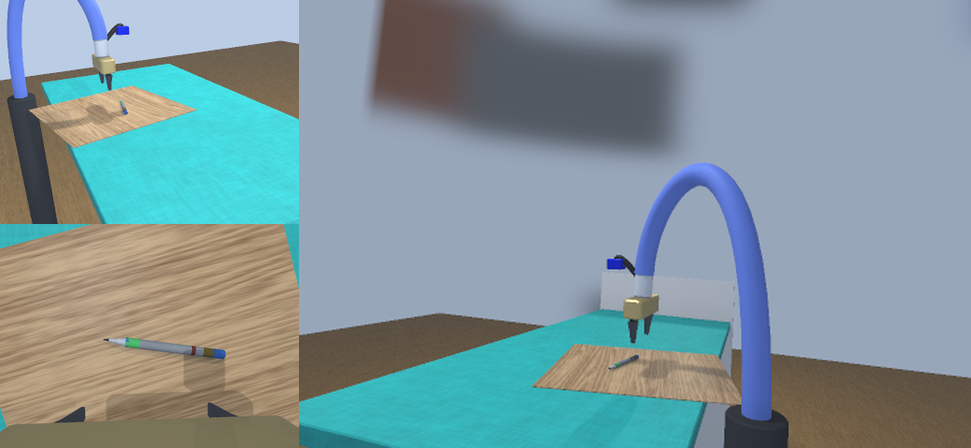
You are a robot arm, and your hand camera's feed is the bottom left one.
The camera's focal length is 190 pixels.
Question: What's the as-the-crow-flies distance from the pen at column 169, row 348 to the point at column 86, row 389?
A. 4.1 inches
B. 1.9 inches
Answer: A

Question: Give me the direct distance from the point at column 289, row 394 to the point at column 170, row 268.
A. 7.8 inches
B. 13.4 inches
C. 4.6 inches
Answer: A

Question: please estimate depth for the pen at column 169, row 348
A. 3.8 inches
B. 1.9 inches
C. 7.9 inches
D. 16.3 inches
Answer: C

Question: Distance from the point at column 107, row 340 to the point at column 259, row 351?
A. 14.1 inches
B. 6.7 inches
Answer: B

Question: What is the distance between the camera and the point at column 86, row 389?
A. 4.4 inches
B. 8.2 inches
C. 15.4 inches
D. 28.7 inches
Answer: B

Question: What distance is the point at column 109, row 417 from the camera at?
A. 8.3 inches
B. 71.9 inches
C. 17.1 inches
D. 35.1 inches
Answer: A

